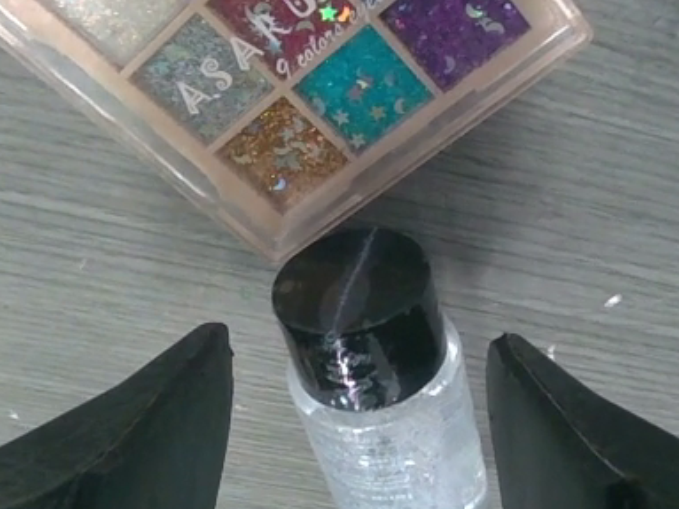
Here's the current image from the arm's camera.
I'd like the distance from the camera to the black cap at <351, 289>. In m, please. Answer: 0.136m
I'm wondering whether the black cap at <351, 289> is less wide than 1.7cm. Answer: no
